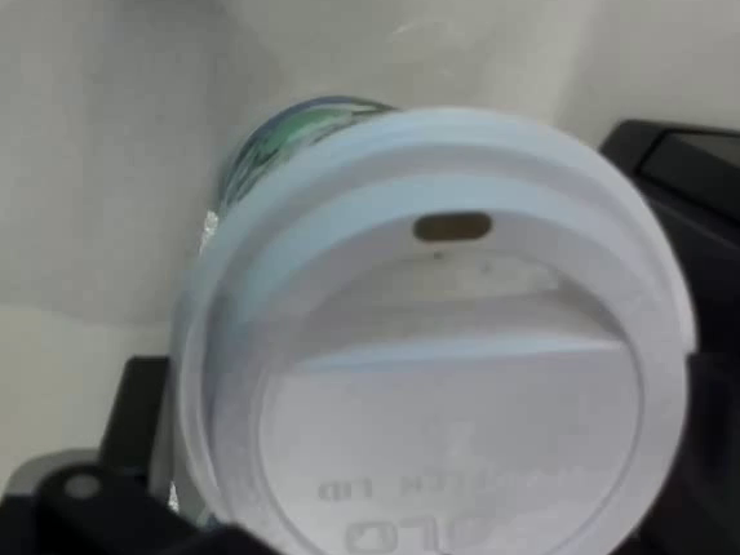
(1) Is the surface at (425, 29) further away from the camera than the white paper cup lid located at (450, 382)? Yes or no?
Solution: Yes.
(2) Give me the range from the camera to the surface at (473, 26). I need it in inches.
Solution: The camera is 10.3 in from the surface at (473, 26).
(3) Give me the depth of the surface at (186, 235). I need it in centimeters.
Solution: The surface at (186, 235) sits about 26.5 cm away.
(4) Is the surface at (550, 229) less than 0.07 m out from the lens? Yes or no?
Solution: No.
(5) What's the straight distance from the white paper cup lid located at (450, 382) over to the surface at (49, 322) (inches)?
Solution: It's about 6.0 in.
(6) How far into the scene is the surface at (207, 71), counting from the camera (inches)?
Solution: The camera is 9.8 in from the surface at (207, 71).
